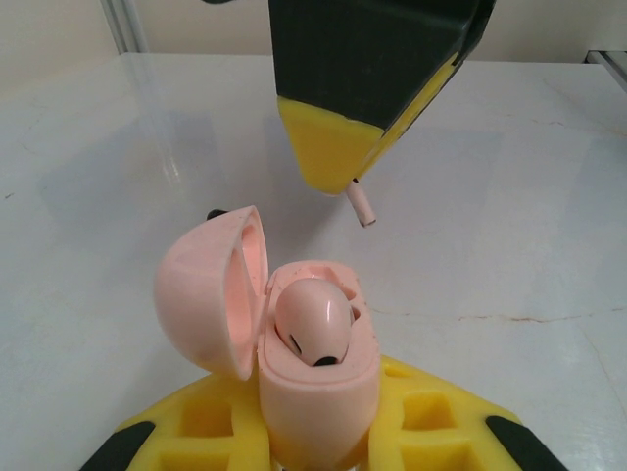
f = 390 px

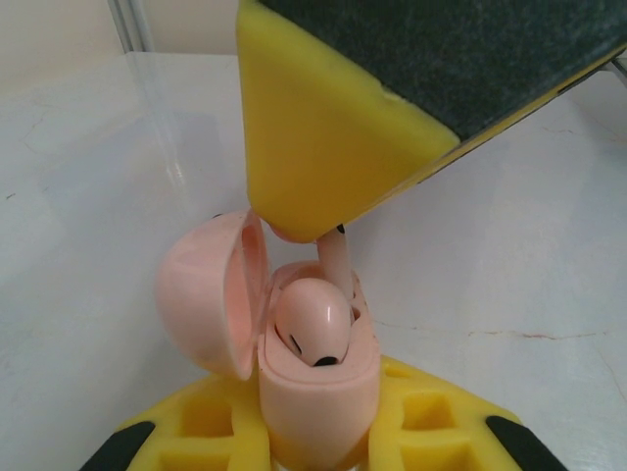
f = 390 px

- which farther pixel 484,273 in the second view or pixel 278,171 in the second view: pixel 484,273 in the second view
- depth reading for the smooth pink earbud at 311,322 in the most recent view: 6.4 centimetres
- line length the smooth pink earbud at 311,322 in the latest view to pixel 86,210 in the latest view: 26.4 centimetres
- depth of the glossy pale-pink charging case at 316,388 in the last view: 5.9 centimetres
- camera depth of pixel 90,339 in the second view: 18.2 centimetres
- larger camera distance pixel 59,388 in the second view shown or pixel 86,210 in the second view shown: pixel 86,210 in the second view shown
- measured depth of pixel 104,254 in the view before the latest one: 23.2 centimetres
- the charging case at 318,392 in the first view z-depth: 5.5 centimetres
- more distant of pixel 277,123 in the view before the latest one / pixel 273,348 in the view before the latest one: pixel 277,123 in the view before the latest one
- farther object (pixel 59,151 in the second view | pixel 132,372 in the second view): pixel 59,151 in the second view
